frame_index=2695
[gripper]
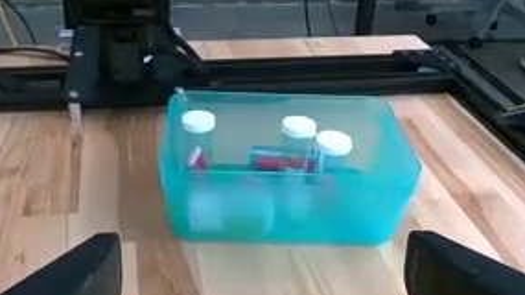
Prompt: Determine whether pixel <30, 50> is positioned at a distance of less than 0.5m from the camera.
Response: no

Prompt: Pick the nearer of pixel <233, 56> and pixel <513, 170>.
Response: pixel <513, 170>

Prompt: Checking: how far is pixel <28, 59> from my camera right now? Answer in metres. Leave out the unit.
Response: 0.673

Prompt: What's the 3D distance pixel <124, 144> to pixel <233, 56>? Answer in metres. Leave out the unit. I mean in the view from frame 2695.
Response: 0.236

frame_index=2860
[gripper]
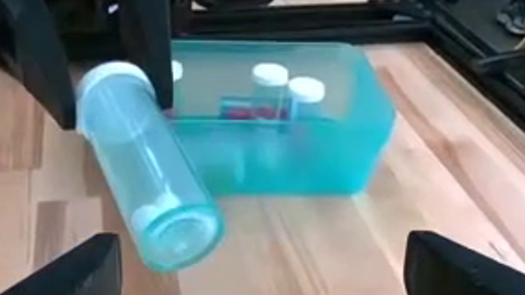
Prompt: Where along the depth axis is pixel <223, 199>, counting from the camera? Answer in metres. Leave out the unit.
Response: 0.417

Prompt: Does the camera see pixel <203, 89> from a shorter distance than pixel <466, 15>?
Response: yes

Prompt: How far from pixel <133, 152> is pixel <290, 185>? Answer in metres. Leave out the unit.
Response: 0.281

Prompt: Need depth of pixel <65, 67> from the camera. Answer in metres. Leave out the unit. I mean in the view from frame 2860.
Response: 0.170

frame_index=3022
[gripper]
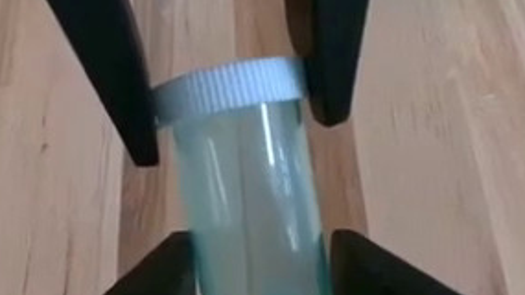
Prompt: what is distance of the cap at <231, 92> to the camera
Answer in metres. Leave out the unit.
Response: 0.094

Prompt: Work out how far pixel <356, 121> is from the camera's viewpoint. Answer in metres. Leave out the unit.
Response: 0.228

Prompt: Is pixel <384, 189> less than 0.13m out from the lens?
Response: no

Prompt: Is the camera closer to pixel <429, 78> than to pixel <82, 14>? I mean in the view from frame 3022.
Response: no

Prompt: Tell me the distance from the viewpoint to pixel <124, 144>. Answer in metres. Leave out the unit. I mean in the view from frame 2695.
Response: 0.541

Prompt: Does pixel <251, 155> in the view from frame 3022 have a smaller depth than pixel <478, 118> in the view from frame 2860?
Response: yes

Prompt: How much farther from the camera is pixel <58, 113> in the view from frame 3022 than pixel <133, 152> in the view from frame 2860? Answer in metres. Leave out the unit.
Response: 0.077

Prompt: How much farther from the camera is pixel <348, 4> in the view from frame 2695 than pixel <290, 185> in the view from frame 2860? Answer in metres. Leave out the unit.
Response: 3.069

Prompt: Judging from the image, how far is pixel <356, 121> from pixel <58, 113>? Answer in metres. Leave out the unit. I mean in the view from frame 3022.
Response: 0.113

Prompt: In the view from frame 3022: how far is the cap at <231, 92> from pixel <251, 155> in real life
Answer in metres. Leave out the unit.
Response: 0.010

